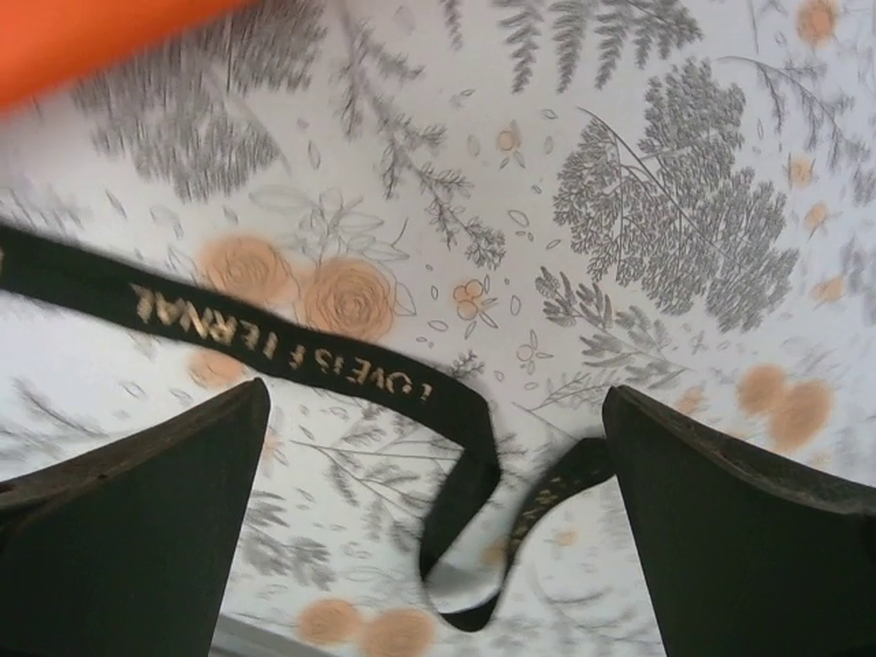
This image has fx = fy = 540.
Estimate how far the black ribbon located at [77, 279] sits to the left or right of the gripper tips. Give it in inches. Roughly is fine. Left 5 in
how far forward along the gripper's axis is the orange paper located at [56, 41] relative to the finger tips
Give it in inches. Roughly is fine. 2 in
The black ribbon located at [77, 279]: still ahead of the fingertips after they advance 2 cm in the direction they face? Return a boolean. True
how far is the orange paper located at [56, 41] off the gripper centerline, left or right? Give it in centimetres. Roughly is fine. Left 9 cm
